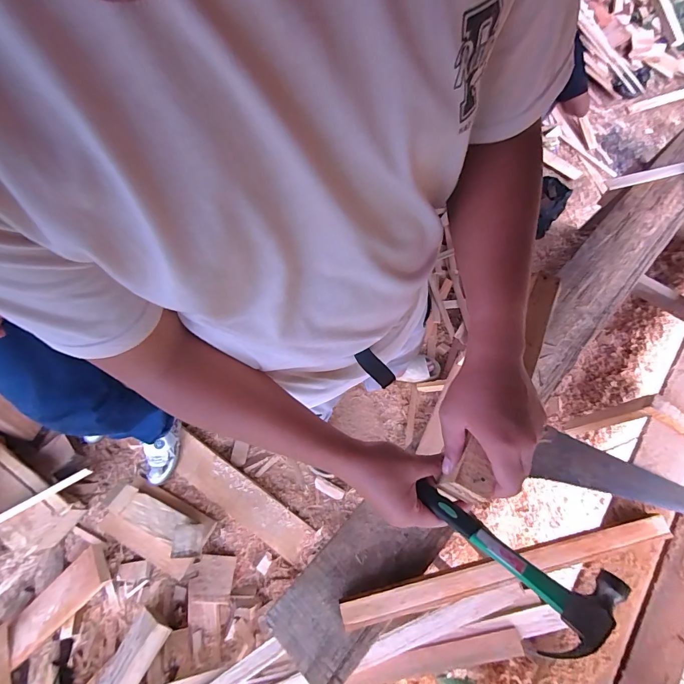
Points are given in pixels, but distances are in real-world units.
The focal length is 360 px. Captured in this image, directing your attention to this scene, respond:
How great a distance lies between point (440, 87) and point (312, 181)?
9.5cm

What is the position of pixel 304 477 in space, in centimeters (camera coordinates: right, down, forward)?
(-13.0, 47.3, 125.4)

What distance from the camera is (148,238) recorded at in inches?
8.31

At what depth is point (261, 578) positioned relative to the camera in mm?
1092

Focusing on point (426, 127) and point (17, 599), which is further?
point (17, 599)

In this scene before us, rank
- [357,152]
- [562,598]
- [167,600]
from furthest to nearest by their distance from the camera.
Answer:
1. [167,600]
2. [562,598]
3. [357,152]

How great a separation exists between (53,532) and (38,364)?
68.8 cm

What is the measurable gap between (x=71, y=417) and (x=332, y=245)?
0.827m

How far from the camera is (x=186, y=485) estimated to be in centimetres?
123.5

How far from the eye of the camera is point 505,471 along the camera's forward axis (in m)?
0.343

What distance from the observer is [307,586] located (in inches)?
24.11

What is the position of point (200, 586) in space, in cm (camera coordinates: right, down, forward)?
(-42.2, 72.8, 107.0)

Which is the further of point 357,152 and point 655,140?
point 655,140

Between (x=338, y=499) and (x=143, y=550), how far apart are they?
603 mm

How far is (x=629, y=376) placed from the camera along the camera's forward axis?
1.107 metres

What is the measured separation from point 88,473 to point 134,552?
30.5 cm

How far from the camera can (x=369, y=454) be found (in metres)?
0.414

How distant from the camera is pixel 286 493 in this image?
1.209 meters

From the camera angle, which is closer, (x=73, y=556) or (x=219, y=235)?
(x=219, y=235)

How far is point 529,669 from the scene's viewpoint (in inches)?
34.09

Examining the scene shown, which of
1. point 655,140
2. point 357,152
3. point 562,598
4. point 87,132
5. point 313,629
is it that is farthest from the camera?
point 655,140

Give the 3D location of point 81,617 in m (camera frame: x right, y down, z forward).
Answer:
(-0.769, 0.815, 1.061)

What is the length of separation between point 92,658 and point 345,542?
38.52 inches
